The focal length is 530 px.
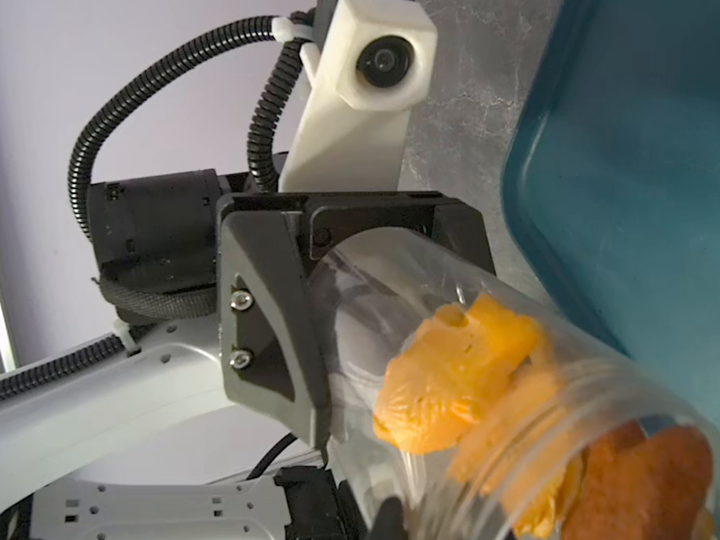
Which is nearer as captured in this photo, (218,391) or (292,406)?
(292,406)

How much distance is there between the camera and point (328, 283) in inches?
6.64

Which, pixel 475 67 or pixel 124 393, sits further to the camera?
pixel 475 67

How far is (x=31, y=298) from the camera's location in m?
0.65

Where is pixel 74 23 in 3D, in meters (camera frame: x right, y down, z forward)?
(-0.273, -0.226, 0.545)

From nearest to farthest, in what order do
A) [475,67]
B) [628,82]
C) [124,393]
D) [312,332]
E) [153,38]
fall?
[312,332] < [628,82] < [124,393] < [475,67] < [153,38]

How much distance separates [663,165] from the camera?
0.703ft

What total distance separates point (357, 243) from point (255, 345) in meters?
0.05

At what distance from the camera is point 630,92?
0.737 ft

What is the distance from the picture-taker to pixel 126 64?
573 mm

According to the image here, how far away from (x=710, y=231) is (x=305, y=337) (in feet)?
0.54

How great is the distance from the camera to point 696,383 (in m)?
0.21

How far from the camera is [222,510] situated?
1.522 feet

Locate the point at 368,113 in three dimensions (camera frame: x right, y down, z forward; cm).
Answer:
(0.4, -4.9, 17.4)

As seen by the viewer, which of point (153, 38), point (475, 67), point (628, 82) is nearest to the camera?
point (628, 82)

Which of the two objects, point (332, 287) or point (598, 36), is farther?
point (598, 36)

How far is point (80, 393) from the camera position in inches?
11.76

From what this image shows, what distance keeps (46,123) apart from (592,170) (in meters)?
0.55

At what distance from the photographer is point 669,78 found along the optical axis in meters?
0.20

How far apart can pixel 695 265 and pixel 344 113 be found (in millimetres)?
157

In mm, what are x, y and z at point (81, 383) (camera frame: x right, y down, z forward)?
(-140, 53, 301)
